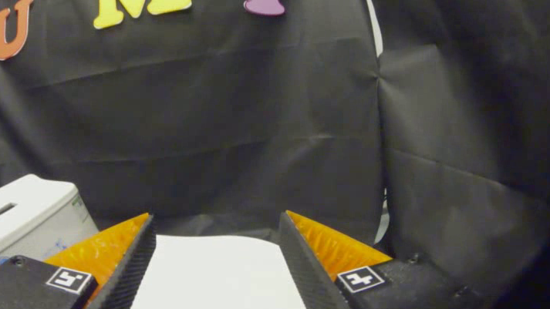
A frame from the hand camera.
Prompt: Which one's further back, the spot at [228, 104] or the spot at [254, 179]? Reply in plain English.
Response: The spot at [254, 179] is the farther one.

Prompt: Of the spot at [265, 139] and the spot at [349, 51], which is a longer way from the camera? Reply in plain English.
Response: Looks like the spot at [265, 139].

Prompt: Which is the more faraway one, the spot at [280, 197] or the spot at [102, 113]? Reply in plain English.
Response: The spot at [280, 197] is further.

Prompt: How far is the spot at [210, 59] from me, looking through this camera? Reply in plain English.
Response: It's about 78.7 cm away.

Prompt: Report the point-to-point distance between the spot at [265, 139] and the spot at [210, 59]. Reply in plain English.
Response: The distance is about 41.2 cm.

